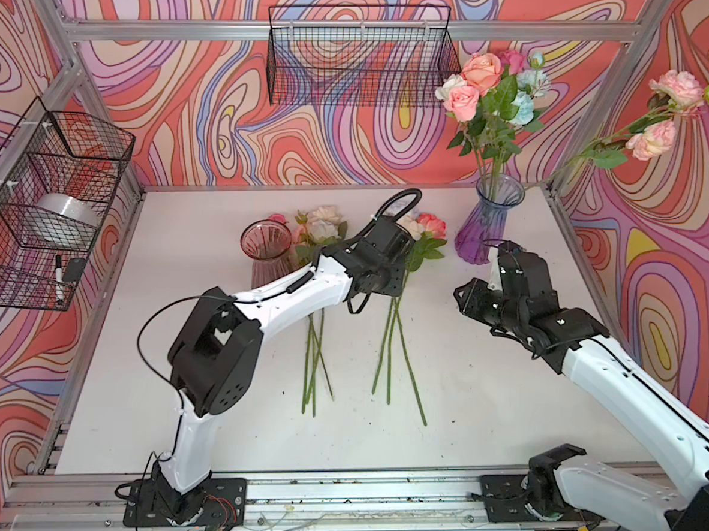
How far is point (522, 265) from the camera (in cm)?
62.3
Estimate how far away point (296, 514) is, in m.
0.741
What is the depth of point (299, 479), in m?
0.784
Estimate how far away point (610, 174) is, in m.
1.052
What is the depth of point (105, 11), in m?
0.899
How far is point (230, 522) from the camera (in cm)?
72.4
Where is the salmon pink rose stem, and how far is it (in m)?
(482, 71), 0.779 m
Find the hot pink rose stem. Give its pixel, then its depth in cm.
(514, 62), 88.5 cm
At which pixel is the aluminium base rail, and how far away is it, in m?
(427, 519), 0.738 m
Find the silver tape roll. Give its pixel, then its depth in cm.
(58, 209), 74.7 cm
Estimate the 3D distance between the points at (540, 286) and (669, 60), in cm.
60.9
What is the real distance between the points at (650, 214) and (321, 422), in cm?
80.1
